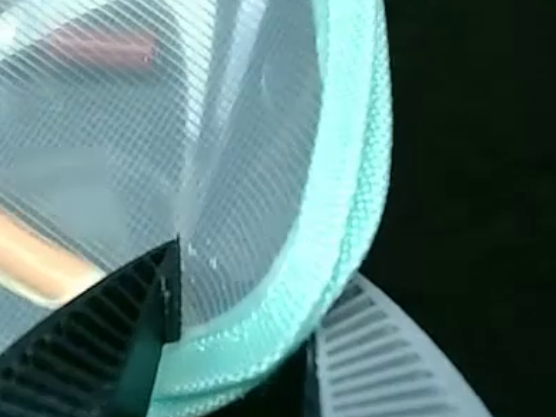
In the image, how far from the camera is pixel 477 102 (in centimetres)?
18.0

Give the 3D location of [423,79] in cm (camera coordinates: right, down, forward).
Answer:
(4.0, -3.5, 17.7)

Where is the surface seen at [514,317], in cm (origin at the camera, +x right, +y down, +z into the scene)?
(6.8, 3.1, 19.5)

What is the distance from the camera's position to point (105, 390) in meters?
0.10

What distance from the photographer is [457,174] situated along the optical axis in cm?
18.4

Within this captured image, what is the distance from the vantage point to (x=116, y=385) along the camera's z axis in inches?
3.82

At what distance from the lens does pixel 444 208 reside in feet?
0.61

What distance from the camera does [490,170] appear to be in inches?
7.28

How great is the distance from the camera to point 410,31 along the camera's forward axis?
0.571 ft

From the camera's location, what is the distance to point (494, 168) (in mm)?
185

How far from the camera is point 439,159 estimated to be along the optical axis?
0.600 ft

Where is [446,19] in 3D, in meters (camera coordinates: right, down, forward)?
(0.045, -0.051, 0.174)
